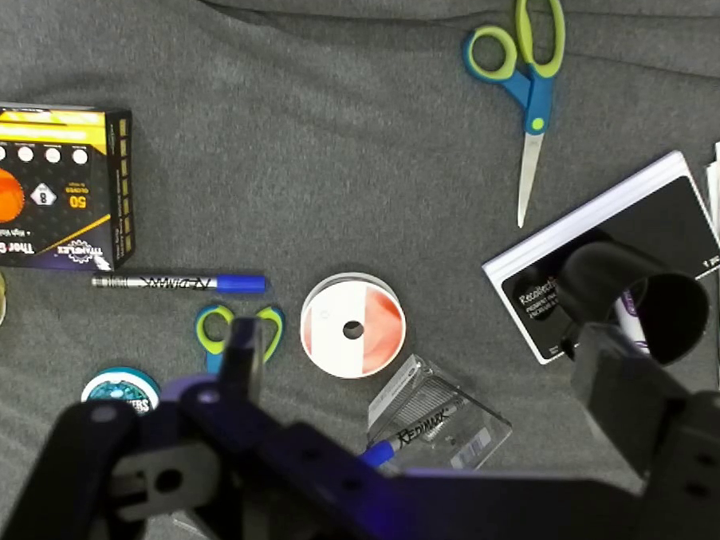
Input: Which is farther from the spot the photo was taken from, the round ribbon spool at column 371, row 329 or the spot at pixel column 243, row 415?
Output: the round ribbon spool at column 371, row 329
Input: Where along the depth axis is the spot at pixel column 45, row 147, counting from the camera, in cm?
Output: 45.0 cm
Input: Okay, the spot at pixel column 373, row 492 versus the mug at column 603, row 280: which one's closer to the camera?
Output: the spot at pixel column 373, row 492
